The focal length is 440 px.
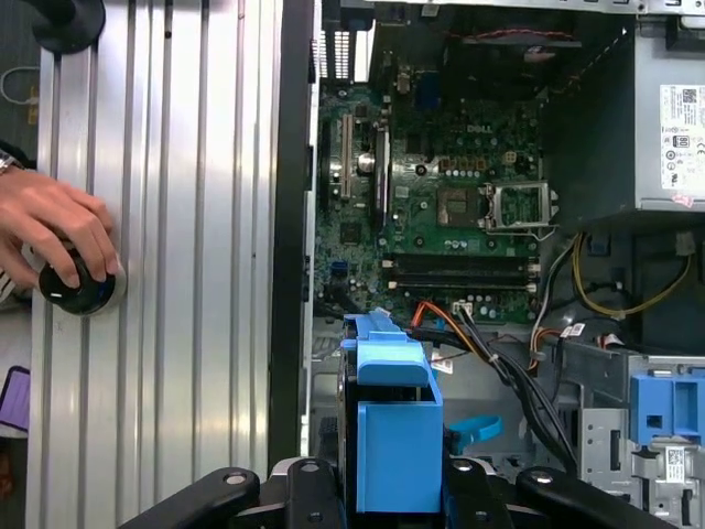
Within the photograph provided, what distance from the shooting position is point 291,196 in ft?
0.96

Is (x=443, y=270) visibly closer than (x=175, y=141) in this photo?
Yes

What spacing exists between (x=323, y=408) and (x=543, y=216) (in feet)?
0.97

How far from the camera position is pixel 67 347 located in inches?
18.13

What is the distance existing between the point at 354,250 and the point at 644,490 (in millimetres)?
306

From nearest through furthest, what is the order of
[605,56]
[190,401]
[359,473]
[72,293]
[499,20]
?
[359,473]
[499,20]
[605,56]
[72,293]
[190,401]

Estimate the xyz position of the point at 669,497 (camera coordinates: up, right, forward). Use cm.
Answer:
(-16.0, 22.5, 30.4)

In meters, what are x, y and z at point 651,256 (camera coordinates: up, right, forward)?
(0.014, 0.307, 0.440)

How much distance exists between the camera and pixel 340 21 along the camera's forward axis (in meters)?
0.33

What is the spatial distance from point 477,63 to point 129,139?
366 millimetres

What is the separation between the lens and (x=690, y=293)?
380 millimetres

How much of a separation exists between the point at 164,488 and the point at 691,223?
1.830 ft

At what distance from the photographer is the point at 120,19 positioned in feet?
1.57

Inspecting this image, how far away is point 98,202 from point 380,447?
43.8cm

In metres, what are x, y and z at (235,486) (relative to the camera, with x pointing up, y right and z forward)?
(-0.052, -0.027, 0.103)

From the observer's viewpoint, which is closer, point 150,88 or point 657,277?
point 657,277

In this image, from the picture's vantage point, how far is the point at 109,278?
44.0cm

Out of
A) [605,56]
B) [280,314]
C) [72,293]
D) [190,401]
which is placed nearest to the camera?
[280,314]

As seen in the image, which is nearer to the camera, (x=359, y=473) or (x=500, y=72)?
(x=359, y=473)

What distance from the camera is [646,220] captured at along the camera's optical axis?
1.176 ft

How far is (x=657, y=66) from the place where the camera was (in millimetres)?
319

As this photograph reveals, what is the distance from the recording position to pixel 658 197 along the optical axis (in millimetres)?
314

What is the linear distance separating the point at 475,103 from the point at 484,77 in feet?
0.31
